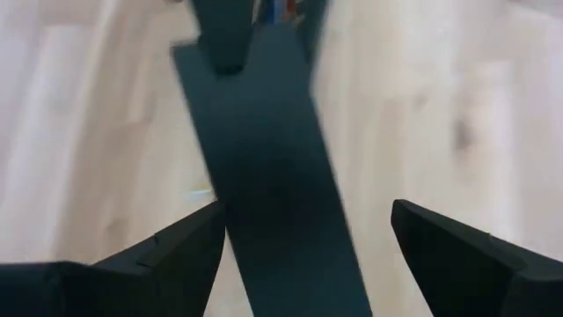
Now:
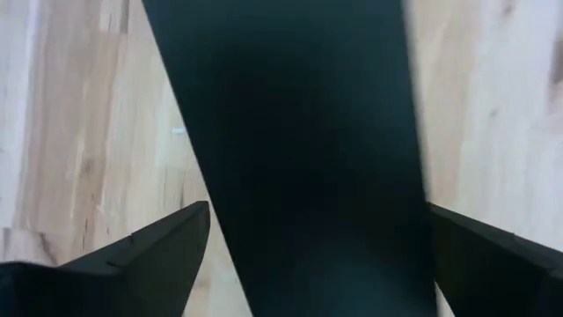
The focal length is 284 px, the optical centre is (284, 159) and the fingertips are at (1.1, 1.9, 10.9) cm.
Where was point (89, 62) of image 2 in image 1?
[121, 145]
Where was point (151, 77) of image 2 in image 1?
[170, 153]
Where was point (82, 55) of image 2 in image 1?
[116, 139]
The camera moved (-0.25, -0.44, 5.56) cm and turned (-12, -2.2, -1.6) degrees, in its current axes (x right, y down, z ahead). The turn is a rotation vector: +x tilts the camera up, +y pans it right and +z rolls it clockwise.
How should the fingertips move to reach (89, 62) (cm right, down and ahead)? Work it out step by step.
Match in image 1: (121, 145)
Lens distortion: small
Corrected for the turn = (121, 145) rotated by (12, 2.2, 1.6) degrees = (131, 80)
Disparity in x = 131 − 89 = 42 px
Pixels from centre = 131 − 284 = -153 px
Depth = (focal length × move right − pixels from centre × move ahead) ÷ disparity = (284 × (-0.25) − (-153) × 5.56) ÷ 42 = (-71 − (-850.68)) ÷ 42 = 779.68 ÷ 42 = 18.6 cm
Right of the camera = (x − centre x) × depth ÷ focal length = (89 − 284) × 18.6 ÷ 284 = -12.8 cm
Down from the camera = (y − centre y) × depth ÷ focal length = (62 − 159) × 18.6 ÷ 284 = -6.4 cm
From the fingertips = (right, down, depth) − fingertips = (-12.8, -6.4, 18.6) − (1.1, 1.9, 10.9) = (-13.9, -8.3, 7.7) cm
Between the fingers? no
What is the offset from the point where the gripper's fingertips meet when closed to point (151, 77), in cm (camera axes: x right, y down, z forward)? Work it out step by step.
Match in image 1: (170, 153)
Lens distortion: small
Corrected for the turn = (170, 153) rotated by (12, 2.2, 1.6) degrees = (181, 90)
Disparity in x = 181 − 151 = 30 px
Pixels from centre = 181 − 284 = -103 px
Depth = (focal length × move right − pixels from centre × move ahead) ÷ disparity = (284 × (-0.25) − (-103) × 5.56) ÷ 30 = (-71 − (-572.68)) ÷ 30 = 501.68 ÷ 30 = 16.7 cm
Right of the camera = (x − centre x) × depth ÷ focal length = (151 − 284) × 16.7 ÷ 284 = -7.8 cm
Down from the camera = (y − centre y) × depth ÷ focal length = (77 − 159) × 16.7 ÷ 284 = -4.8 cm
From the fingertips = (right, down, depth) − fingertips = (-7.8, -4.8, 16.7) − (1.1, 1.9, 10.9) = (-8.9, -6.7, 5.8) cm
Between the fingers? no
